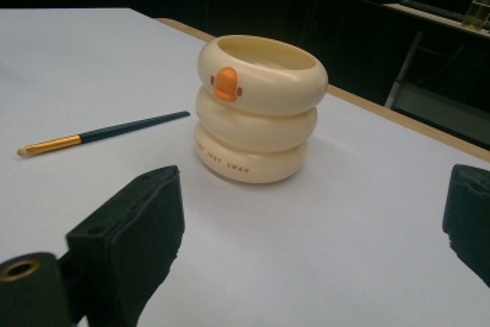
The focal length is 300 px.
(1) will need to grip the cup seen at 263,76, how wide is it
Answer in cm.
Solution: 9.6
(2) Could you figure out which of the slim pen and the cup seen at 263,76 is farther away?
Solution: slim pen
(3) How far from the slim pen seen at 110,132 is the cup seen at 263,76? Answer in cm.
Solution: 15.9
